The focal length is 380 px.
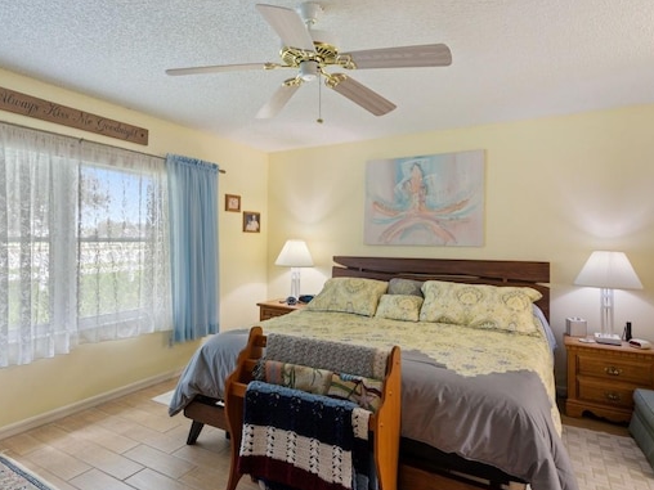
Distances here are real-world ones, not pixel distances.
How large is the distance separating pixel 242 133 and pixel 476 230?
256cm

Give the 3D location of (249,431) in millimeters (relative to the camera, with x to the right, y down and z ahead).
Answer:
(-368, 882, 1798)

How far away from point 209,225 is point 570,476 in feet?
11.3

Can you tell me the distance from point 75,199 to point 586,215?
4122mm

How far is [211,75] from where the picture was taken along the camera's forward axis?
8.56 feet

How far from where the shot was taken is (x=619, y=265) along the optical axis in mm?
2818

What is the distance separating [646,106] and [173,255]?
4.21 m

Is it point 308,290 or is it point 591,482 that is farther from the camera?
point 308,290

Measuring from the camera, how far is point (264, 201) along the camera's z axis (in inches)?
191

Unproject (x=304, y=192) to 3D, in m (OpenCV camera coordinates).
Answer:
(-0.27, -0.64, 4.62)

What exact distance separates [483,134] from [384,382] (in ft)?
9.42

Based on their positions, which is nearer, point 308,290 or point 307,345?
point 307,345

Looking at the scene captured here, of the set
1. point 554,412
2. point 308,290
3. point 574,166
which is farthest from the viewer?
point 308,290

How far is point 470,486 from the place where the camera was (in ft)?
5.41

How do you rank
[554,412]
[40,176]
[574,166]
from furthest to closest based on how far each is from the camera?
1. [574,166]
2. [40,176]
3. [554,412]

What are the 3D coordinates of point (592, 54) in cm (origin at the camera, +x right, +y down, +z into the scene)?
(156, -112, 223)

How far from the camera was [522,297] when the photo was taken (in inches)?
114

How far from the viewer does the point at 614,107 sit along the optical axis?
307cm

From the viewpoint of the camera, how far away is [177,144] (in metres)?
3.76

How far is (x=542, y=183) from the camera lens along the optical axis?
337 centimetres

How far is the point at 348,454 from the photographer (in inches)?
61.9

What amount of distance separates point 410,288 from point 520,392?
1.81 m

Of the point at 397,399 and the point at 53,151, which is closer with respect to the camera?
the point at 397,399
